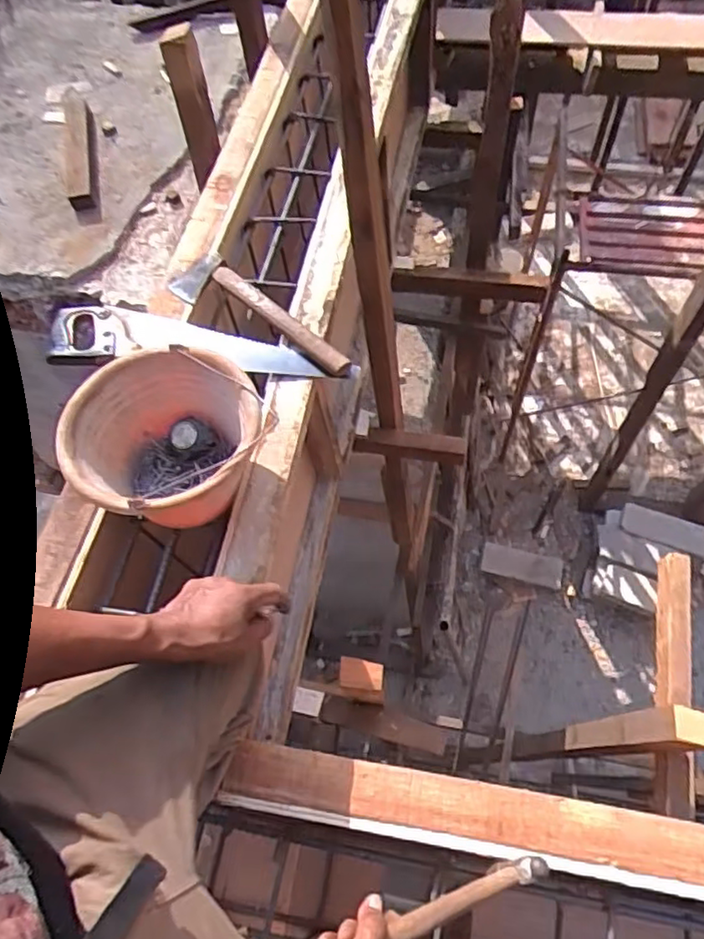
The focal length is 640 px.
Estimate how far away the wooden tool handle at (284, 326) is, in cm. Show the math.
Opposite edges: (215, 269), (347, 375)
True size ≈ 26.6 cm
Apparent size = sqrt((347 - 215)^2 + (375 - 269)^2) = 169 px
Depth = focal length * true size / apparent size = 640 * 26.6 / 169 = 100.7 cm
